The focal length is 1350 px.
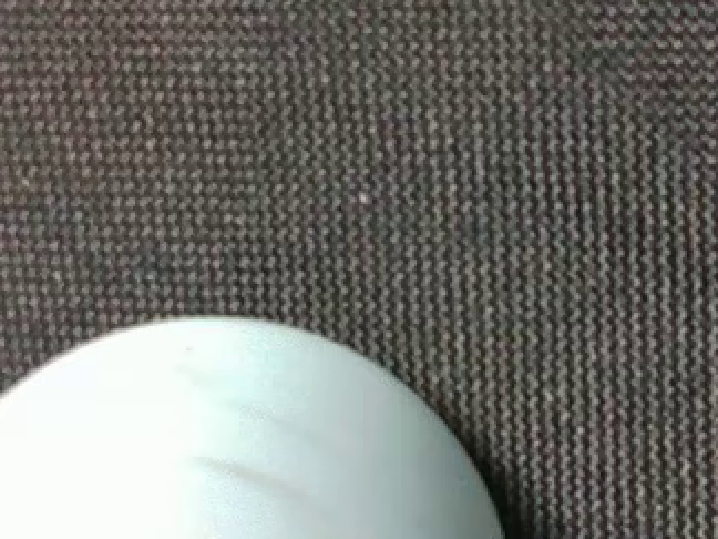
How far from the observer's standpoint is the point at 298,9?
0.164 m

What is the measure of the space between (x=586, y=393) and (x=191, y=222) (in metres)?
0.054

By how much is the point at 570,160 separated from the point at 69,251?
0.066m

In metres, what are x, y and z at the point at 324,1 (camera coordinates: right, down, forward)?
(-0.004, -0.032, 0.163)

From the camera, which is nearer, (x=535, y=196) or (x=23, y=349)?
(x=535, y=196)

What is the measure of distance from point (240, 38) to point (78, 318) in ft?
0.138

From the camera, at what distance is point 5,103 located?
176 mm

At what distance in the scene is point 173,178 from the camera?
0.563 ft

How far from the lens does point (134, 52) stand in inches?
6.72

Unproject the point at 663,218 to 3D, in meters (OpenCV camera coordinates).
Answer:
(0.035, -0.006, 0.155)

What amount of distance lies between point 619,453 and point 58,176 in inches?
3.09

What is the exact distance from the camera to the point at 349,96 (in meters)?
0.164

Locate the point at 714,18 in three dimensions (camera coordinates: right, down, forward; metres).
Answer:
(0.040, -0.028, 0.150)

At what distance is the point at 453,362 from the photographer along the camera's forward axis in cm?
16.4

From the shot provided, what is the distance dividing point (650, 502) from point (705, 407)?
1.4cm

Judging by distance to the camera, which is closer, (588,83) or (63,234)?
(588,83)

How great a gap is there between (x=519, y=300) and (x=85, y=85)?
6.0cm

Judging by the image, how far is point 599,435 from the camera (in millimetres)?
160

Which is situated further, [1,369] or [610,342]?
[1,369]

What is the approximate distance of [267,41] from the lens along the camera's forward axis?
165 millimetres

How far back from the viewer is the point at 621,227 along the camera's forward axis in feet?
0.513
